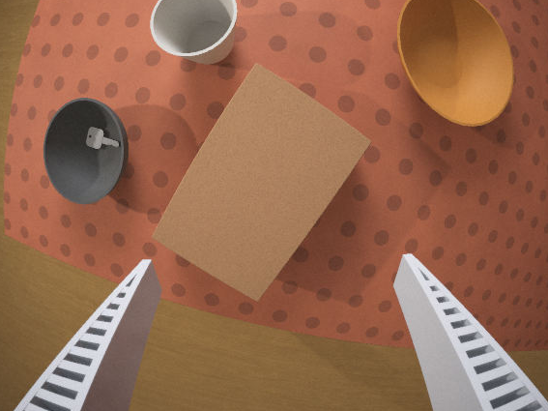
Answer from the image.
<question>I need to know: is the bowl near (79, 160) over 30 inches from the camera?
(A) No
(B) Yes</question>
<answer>(A)</answer>
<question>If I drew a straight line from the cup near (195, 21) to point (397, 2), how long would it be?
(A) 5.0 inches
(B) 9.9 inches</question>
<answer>(B)</answer>
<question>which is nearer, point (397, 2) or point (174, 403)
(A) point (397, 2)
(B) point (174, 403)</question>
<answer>(A)</answer>
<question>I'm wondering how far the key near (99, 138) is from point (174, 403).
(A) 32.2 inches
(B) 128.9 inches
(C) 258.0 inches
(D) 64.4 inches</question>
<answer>(D)</answer>
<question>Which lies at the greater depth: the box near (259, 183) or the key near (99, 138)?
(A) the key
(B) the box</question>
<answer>(A)</answer>
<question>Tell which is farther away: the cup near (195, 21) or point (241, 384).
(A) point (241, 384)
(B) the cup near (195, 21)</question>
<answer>(A)</answer>
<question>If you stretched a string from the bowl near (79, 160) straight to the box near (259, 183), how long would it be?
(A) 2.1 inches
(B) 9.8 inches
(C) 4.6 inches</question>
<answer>(B)</answer>
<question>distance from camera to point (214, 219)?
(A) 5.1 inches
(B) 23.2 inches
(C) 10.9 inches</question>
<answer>(C)</answer>
